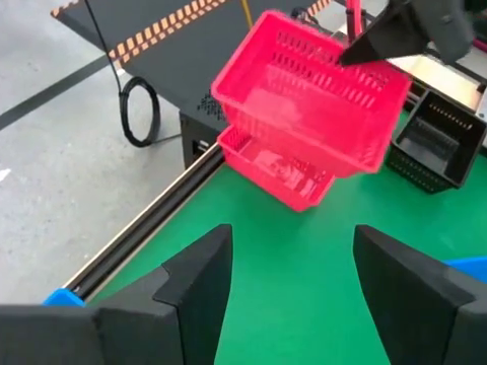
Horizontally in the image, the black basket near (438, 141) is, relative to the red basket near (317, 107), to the right.
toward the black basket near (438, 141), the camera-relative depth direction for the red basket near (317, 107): farther
